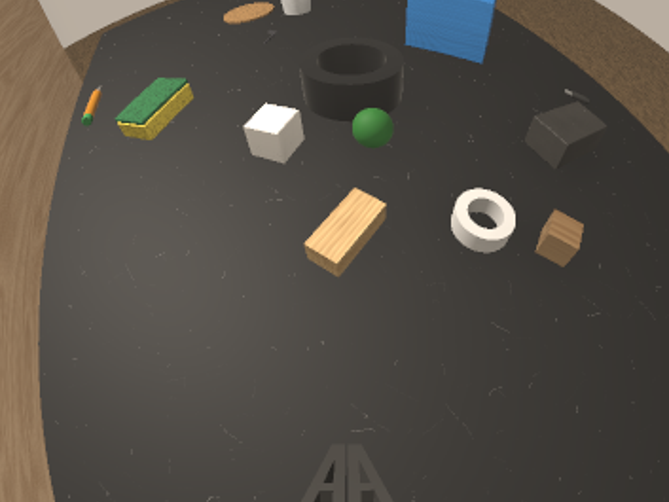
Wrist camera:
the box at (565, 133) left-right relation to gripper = right
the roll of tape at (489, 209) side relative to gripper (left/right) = right
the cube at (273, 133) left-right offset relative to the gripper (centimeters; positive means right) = -6
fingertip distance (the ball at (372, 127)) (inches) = 11
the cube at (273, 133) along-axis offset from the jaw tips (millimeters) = 221
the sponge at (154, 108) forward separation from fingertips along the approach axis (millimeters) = 285
